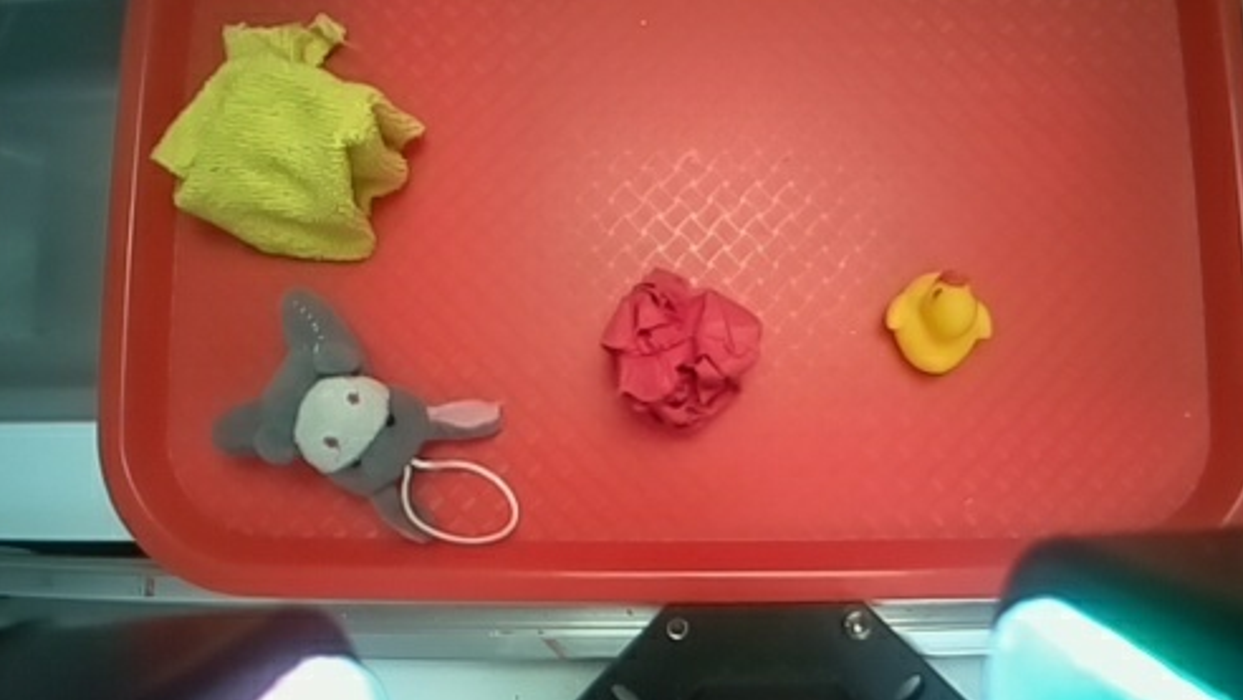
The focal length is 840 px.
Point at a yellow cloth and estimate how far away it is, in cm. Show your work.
Location: (286, 157)
Edge pixels: (202, 87), (400, 189)
Size in the image = sqrt((400 - 202)**2 + (189 - 87)**2) = 223 px
Real size ~ 6.9 cm
Distance = focal length * real size / size in the image = 840 * 6.9 / 223 = 26.0 cm
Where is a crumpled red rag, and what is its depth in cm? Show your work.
Location: (680, 350)
Edge pixels: (614, 316), (739, 388)
Size in the image = sqrt((739 - 614)**2 + (388 - 316)**2) = 144 px
Real size ~ 4.7 cm
Distance = focal length * real size / size in the image = 840 * 4.7 / 144 = 27.4 cm
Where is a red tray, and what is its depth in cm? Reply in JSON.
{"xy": [941, 54], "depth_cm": 30.5}
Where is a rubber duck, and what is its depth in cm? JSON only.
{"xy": [938, 322], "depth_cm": 28.6}
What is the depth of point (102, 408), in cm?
27.8
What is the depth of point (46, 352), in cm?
31.0
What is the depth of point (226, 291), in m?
0.29
